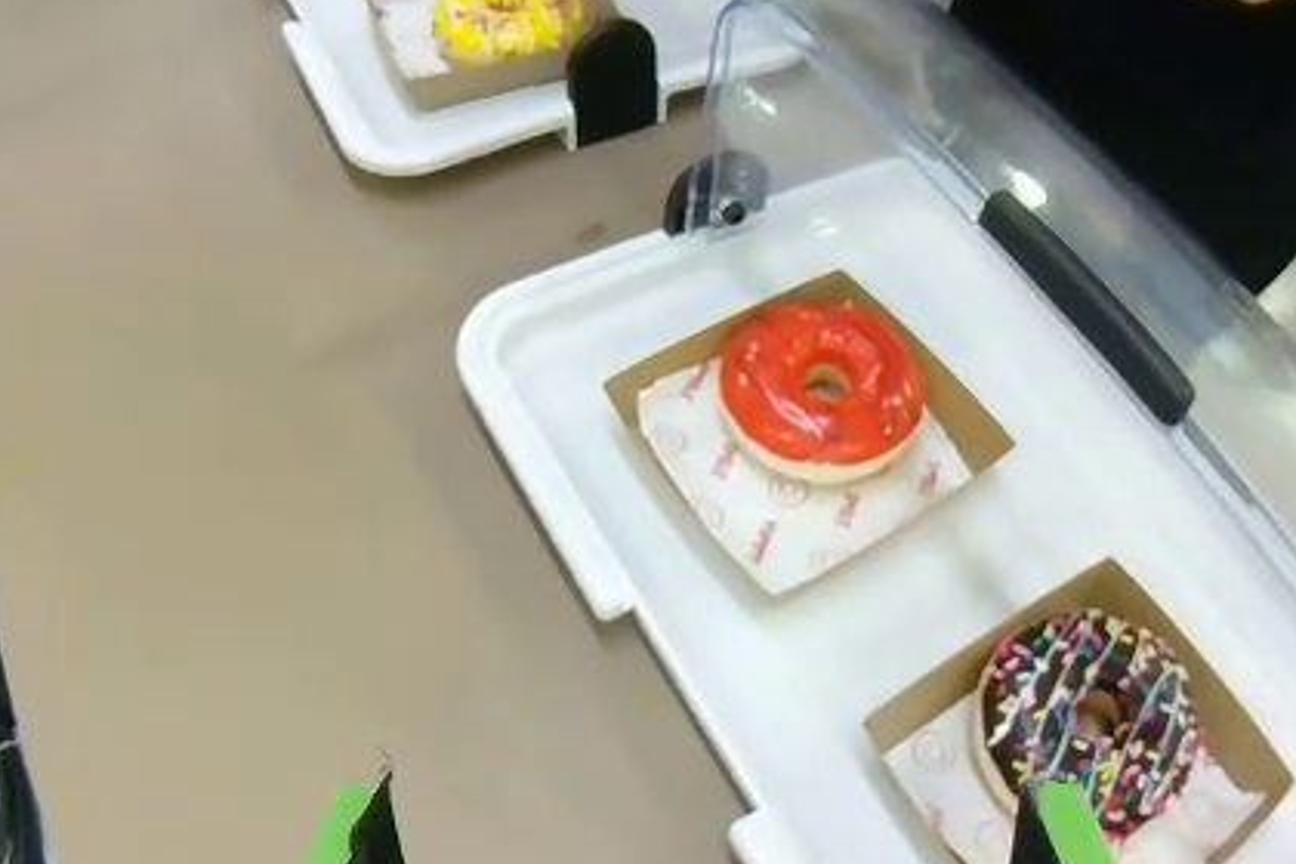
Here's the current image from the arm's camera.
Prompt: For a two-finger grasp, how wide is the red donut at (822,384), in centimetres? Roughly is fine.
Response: approximately 9 cm

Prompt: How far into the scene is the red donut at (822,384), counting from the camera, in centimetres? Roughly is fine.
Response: approximately 52 cm

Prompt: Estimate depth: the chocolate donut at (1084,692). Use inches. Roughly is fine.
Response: approximately 17 in

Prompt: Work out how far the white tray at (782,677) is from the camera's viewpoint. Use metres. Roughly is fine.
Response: approximately 0.45 m

